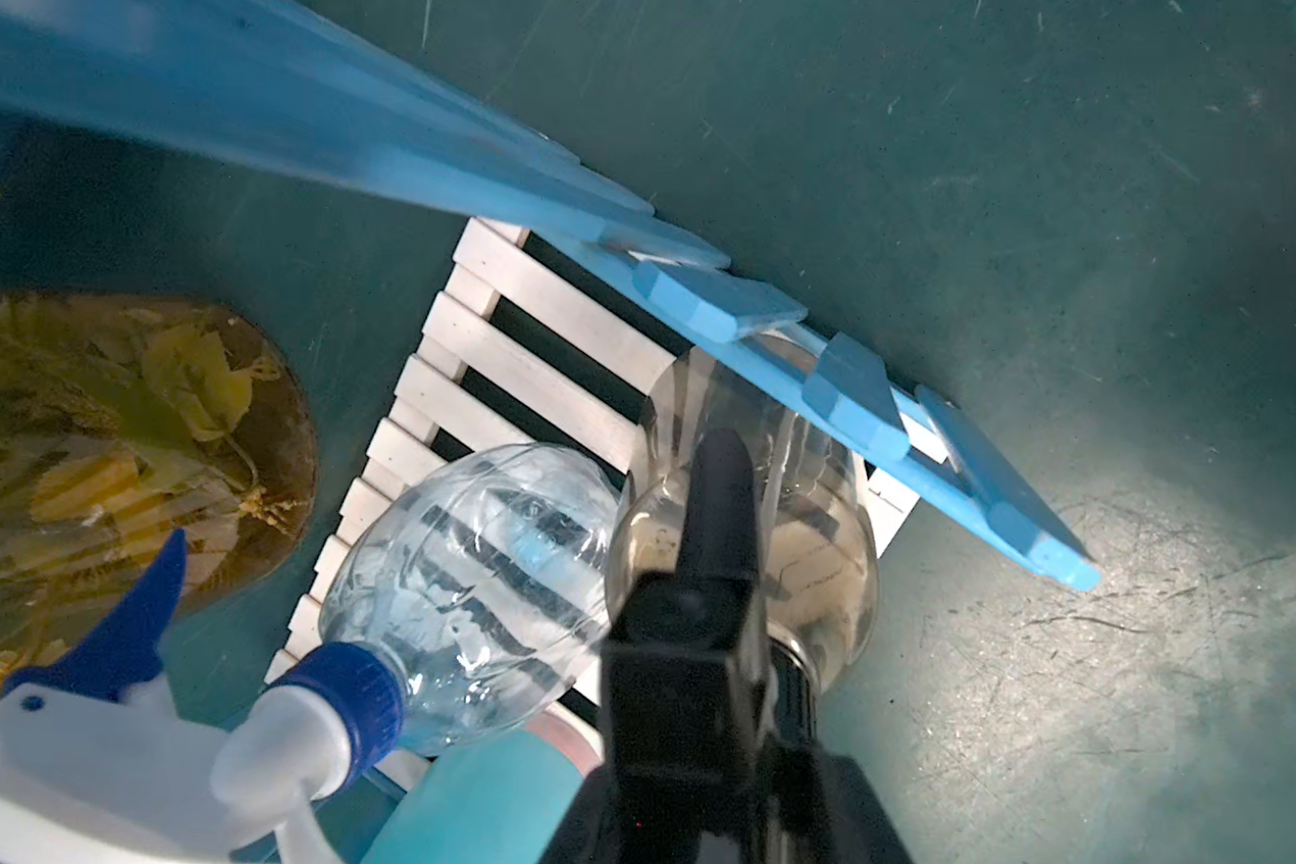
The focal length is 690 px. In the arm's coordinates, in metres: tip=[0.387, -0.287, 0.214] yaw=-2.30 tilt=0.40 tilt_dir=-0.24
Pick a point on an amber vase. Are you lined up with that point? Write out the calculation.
Amber vase: at (80, 438)
Spot straight below the gripper: (822, 424)
Gap right in the image ≈ -0.255 m
Gap up in the image ≈ 0.005 m (measured parallel to the ground, though from here the point appears below the landing spot)
Image right, in the arm's axes = (cos(yaw), sin(yaw)) = (cos(-2.30), sin(-2.30)) = (-0.666, -0.746)
Image up, in the arm's axes = (-sin(yaw), cos(yaw)) = (0.746, -0.666)
Move = gap right × image right + gap up × image up = -0.255 × (-0.666, -0.746) + 0.005 × (0.746, -0.666) = (0.174, 0.187) m
New position = tip + move = (0.387, -0.287) + (0.174, 0.187) = (0.561, -0.100) m
Length of the move = √(0.174² + 0.187²) = 0.255 m
Lined up (within 0.02 m)? 0.255 ≥ 0.02, so no
